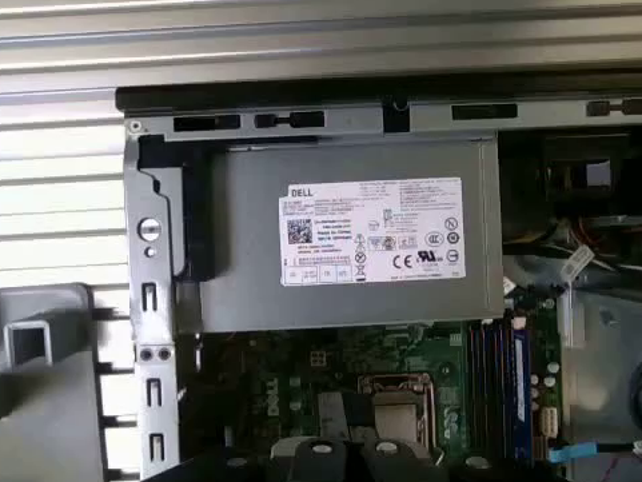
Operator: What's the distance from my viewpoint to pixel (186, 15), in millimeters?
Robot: Roughly 373 mm.
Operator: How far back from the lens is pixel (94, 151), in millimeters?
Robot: I'd estimate 372 mm.
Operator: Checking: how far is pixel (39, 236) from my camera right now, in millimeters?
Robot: Close to 372 mm.
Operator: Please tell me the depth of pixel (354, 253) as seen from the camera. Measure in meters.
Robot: I'd say 0.224 m.
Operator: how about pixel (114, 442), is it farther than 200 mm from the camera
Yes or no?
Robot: Yes.
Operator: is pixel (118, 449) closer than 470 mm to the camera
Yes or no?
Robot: Yes.
